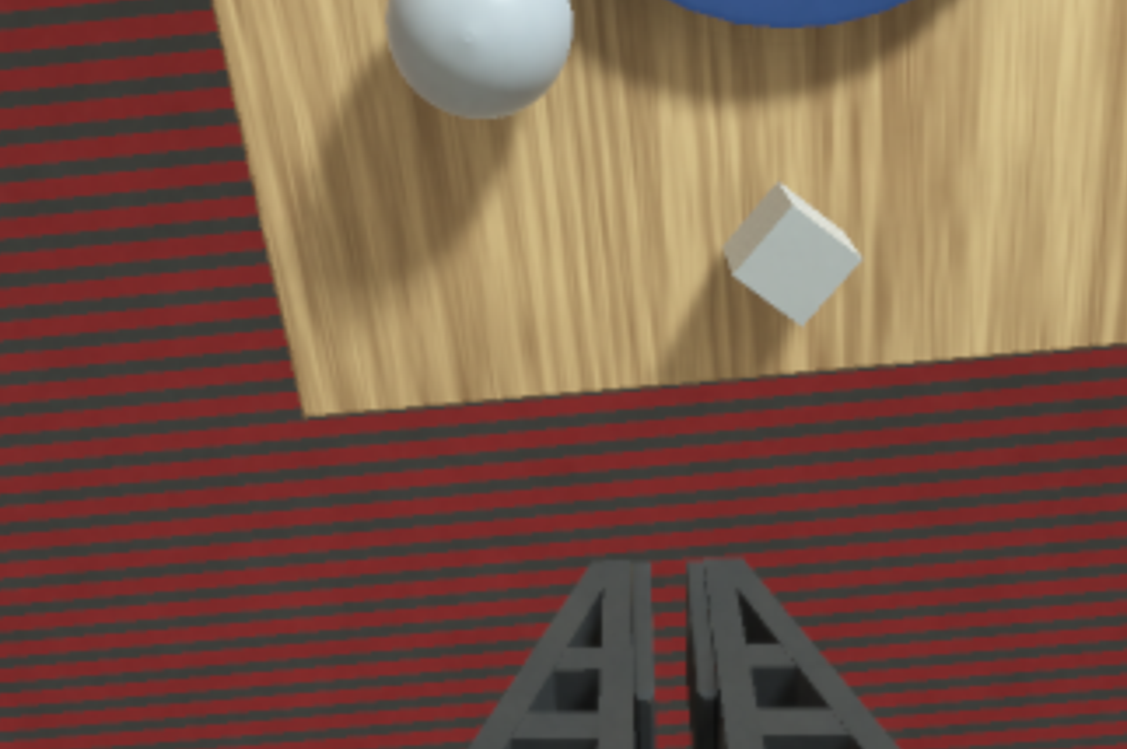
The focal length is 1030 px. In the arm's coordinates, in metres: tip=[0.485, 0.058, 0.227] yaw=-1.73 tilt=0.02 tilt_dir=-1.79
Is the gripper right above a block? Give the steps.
Block: at (789, 253)
Going straight down, the gripper lands at: (619, 104)
Gap right in the image ≈ 0.064 m
Gap up in the image ≈ -0.053 m
Image right, in the arm's axes = (cos(yaw), sin(yaw)) = (cos(-1.73), sin(-1.73)) = (-0.159, -0.987)
Image up, in the arm's axes = (-sin(yaw), cos(yaw)) = (0.987, -0.159)
Move = gap right × image right + gap up × image up = 0.064 × (-0.159, -0.987) + (-0.053) × (0.987, -0.159) = (-0.062, -0.055) m
New position = tip + move = (0.485, 0.058) + (-0.062, -0.055) = (0.423, 0.003) m
Distance to move = √((-0.062)² + (-0.055)²) = 0.083 m
Lined up (within 0.02 m)? 0.083 ≥ 0.02, so no
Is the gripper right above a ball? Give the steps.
Ball: at (477, 22)
Going straight down, the gripper lands at: (619, 104)
Gap right in the image ≈ -0.046 m
Gap up in the image ≈ 0.041 m
Image right, in the arm's axes = (cos(yaw), sin(yaw)) = (cos(-1.73), sin(-1.73)) = (-0.159, -0.987)
Image up, in the arm's axes = (-sin(yaw), cos(yaw)) = (0.987, -0.159)
Move = gap right × image right + gap up × image up = -0.046 × (-0.159, -0.987) + 0.041 × (0.987, -0.159) = (0.048, 0.039) m
New position = tip + move = (0.485, 0.058) + (0.048, 0.039) = (0.533, 0.097) m
Distance to move = √(0.048² + 0.039²) = 0.062 m
Lined up (within 0.02 m)? 0.062 ≥ 0.02, so no
